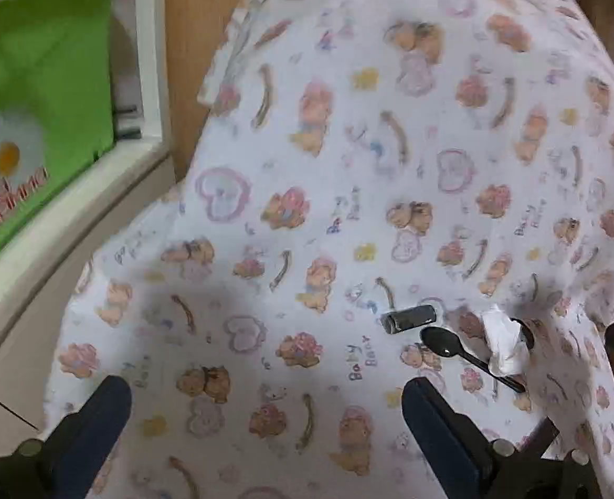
[INFO] farther item, the spot at pixel (395, 250) vs the spot at pixel (369, 389): spot at pixel (395, 250)
[INFO] distance camera to the spot at pixel (497, 70) (mm): 166
[INFO] range to the spot at pixel (301, 369) (mm): 216
[INFO] camera depth of the spot at pixel (412, 466) (mm): 169
